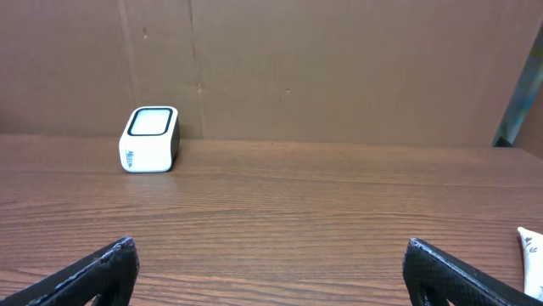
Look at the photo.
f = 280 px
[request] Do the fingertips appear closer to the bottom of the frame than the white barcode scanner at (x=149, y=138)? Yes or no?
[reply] yes
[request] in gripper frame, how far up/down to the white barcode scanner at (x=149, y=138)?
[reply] down by 10.9 centimetres
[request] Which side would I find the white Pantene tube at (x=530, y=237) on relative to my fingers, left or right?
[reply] right
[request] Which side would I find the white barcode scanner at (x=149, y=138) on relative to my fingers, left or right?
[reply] left
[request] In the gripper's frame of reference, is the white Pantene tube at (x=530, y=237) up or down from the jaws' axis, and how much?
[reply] down by 16.5 centimetres
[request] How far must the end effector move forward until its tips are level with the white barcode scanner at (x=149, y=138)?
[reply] 37.6 centimetres
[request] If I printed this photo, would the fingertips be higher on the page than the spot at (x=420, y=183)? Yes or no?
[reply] no
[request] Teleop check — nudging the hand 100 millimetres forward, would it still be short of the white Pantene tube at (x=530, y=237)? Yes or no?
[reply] yes
